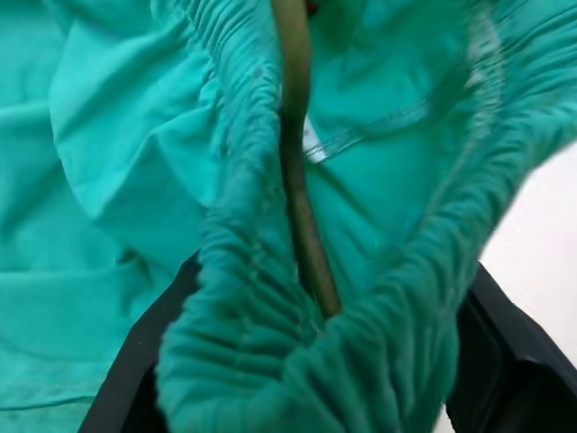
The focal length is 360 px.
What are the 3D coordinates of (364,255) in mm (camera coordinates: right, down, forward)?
(20, 10, 93)

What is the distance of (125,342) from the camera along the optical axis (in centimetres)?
6.6

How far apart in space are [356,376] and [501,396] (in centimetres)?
2.6

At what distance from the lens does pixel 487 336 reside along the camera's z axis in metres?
0.064

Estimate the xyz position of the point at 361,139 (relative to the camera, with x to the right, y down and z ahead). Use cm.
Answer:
(2.1, -2.2, 10.1)

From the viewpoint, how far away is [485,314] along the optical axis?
66 mm

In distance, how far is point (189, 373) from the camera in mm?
61

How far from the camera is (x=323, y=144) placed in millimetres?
101

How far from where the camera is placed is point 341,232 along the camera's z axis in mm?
96

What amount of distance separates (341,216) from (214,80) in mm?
50

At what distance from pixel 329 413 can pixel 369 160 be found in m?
0.065

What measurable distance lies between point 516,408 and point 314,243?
0.050 metres

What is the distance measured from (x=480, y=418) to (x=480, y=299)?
0.070ft

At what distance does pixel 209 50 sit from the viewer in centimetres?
9.6

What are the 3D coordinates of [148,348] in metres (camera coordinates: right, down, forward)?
(-0.025, 0.024, 0.064)

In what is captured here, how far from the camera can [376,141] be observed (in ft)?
0.326

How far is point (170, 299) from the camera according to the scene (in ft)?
0.226

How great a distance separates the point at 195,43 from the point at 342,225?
66 millimetres
